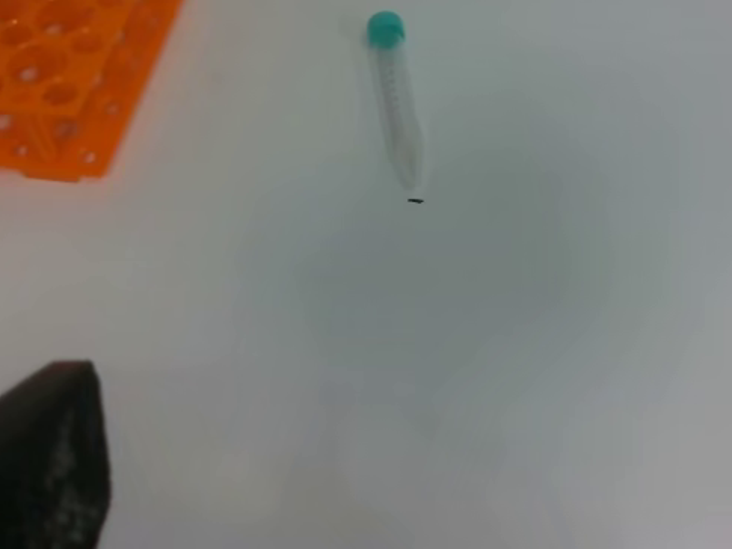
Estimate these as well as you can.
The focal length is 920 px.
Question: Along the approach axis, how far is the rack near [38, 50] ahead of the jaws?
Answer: Something like 35.1cm.

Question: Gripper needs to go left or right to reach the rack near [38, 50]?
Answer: Left, judging by the image.

